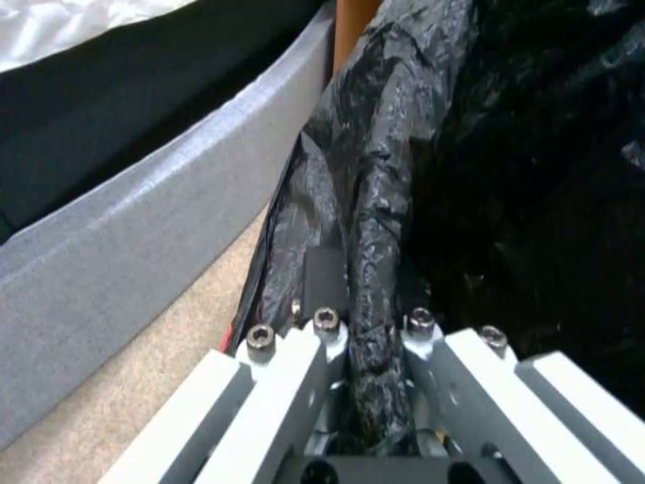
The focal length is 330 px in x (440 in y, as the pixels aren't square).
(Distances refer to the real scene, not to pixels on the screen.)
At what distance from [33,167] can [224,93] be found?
27.1 centimetres

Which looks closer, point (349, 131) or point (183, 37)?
point (349, 131)

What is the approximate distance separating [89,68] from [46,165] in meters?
0.090

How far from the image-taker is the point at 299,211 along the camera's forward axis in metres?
0.142

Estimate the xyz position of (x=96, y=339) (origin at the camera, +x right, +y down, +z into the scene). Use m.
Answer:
(-0.308, 0.101, 0.444)

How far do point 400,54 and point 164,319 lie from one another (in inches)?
20.05

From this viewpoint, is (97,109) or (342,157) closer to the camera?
(342,157)

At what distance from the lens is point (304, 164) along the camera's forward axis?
148 millimetres

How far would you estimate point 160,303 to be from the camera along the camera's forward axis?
0.513 m

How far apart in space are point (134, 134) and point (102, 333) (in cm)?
20.9

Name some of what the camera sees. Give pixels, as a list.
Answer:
- trash bin (537, 202)
- black bag (376, 202)

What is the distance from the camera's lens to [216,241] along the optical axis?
575 millimetres

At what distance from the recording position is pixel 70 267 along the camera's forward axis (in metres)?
0.384

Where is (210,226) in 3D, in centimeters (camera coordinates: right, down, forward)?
(-18.6, -1.8, 54.7)

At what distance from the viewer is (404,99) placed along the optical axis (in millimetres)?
113

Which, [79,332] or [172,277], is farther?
[172,277]

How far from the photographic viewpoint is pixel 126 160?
42.3cm

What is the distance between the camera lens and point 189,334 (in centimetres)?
50.8
